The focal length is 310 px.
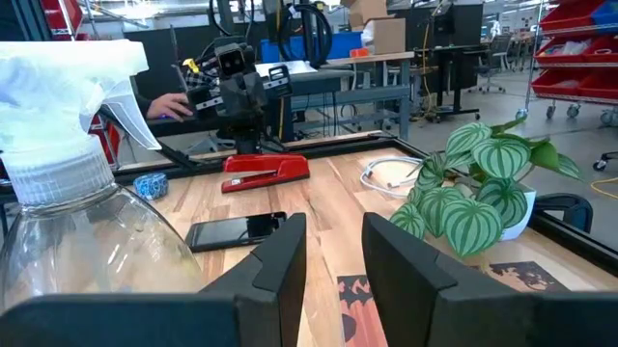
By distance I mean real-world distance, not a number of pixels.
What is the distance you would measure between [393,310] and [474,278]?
24 mm

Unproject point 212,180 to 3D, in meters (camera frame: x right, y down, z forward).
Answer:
(-0.210, 0.013, 0.705)

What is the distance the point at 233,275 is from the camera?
0.063 m

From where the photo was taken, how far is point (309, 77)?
1207mm

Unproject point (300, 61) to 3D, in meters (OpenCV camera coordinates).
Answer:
(-0.029, -0.595, 1.638)

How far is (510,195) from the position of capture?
35.3cm

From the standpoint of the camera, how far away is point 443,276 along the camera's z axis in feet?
0.207

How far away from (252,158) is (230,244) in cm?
23.8

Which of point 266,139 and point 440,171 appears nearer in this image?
point 440,171

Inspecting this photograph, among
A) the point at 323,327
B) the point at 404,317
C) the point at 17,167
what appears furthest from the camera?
the point at 323,327

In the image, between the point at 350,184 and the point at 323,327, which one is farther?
the point at 350,184

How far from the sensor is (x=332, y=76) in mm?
1199

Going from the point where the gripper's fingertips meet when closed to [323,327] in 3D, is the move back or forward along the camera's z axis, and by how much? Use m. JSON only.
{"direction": "forward", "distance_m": 0.190}

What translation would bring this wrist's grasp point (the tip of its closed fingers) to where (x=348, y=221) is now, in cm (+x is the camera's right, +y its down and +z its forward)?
(5.3, 5.2, 36.9)

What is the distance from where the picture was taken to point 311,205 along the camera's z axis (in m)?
0.541

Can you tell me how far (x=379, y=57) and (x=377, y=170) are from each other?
107.25 inches

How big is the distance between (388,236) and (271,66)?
57.8 centimetres

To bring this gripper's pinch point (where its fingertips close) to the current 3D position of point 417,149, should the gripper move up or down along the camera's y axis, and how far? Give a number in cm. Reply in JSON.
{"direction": "up", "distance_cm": 8.0}

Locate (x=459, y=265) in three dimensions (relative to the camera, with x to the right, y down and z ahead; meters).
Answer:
(0.033, 0.020, 0.068)

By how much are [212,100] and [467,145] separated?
16.65 inches

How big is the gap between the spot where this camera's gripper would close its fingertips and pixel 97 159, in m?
0.148

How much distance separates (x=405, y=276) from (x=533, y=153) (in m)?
0.358

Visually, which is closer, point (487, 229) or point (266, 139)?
point (487, 229)

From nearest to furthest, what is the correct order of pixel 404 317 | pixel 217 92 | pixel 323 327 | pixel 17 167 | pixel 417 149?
pixel 404 317 < pixel 17 167 < pixel 323 327 < pixel 217 92 < pixel 417 149

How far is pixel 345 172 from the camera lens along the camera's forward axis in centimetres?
67.7

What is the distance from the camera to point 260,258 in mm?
70

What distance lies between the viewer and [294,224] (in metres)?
0.093
